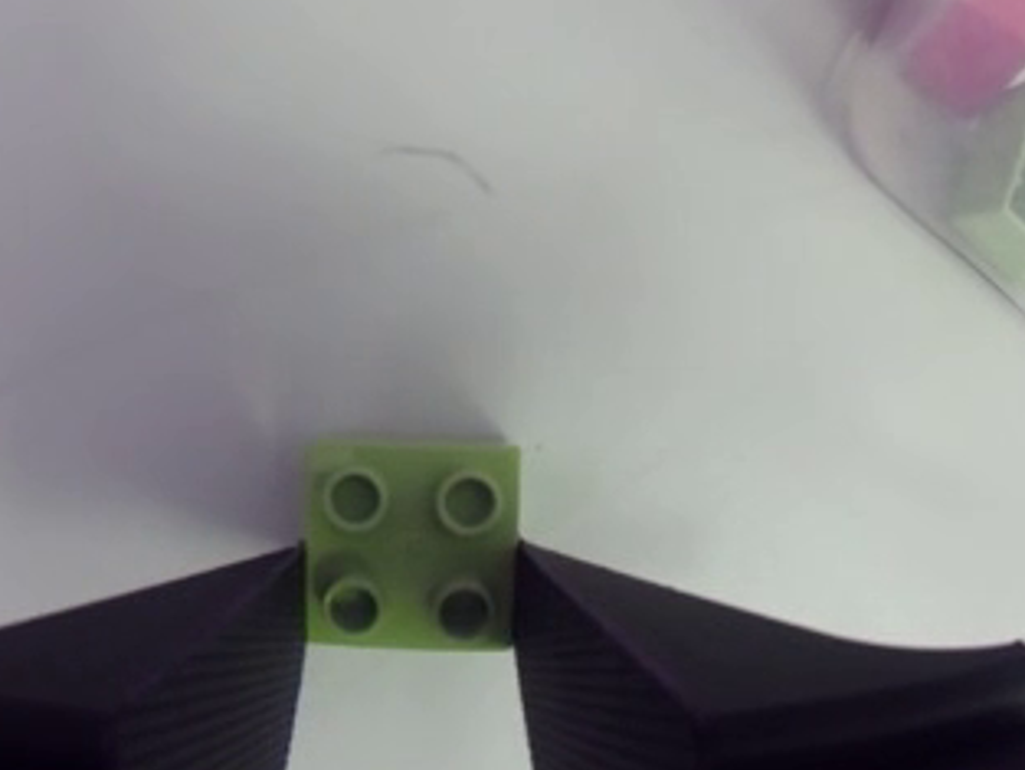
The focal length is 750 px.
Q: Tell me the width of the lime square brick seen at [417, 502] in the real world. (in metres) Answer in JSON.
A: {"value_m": 0.030}
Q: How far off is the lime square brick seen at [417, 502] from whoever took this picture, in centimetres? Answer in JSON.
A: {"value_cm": 10.6}
